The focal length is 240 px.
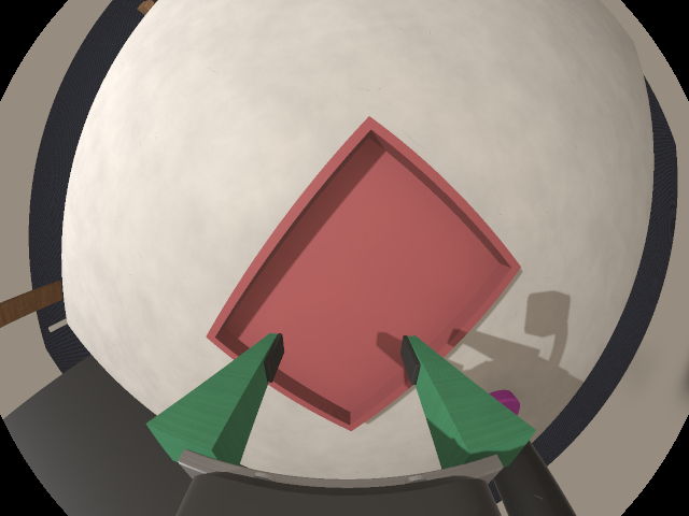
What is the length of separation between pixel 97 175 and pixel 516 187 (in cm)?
48.8

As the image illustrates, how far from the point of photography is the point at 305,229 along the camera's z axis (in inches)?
7.07

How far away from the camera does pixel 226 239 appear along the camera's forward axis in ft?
0.61

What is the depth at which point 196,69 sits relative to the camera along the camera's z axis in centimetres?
15.3

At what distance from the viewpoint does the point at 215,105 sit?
162mm

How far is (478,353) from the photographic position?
0.661 feet

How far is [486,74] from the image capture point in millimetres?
149

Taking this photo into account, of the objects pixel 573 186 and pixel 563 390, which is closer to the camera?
pixel 573 186

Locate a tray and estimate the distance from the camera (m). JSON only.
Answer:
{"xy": [365, 278], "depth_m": 0.186}

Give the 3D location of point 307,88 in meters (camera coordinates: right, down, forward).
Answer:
(-0.031, -0.142, 0.160)

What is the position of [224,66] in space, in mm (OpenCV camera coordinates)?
(-117, -187, 153)

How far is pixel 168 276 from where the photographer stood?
0.19 m

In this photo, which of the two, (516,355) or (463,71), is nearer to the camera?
(463,71)

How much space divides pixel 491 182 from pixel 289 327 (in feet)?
0.72

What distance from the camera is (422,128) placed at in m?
0.17

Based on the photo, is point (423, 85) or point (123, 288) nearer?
point (423, 85)

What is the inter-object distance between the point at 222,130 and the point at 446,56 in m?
0.22

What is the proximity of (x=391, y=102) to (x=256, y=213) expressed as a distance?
144mm
